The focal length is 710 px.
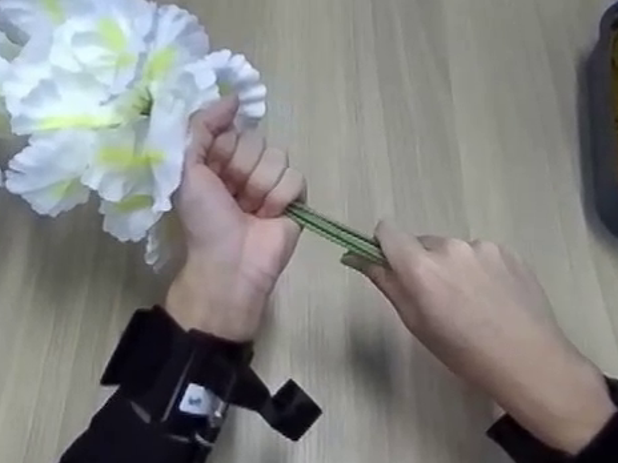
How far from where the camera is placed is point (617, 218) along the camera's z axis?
0.617 m

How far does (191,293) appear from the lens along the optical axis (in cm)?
41.5

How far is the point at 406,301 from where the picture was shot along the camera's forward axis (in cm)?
44.1

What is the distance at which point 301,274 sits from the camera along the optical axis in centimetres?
58.3

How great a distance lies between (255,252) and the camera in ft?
1.379

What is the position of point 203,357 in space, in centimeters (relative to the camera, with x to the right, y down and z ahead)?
(-6.1, 7.2, 40.8)

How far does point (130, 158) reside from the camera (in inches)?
16.82

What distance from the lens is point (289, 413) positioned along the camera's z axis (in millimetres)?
417

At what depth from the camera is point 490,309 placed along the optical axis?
1.372 feet

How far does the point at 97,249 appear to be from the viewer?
0.575 metres
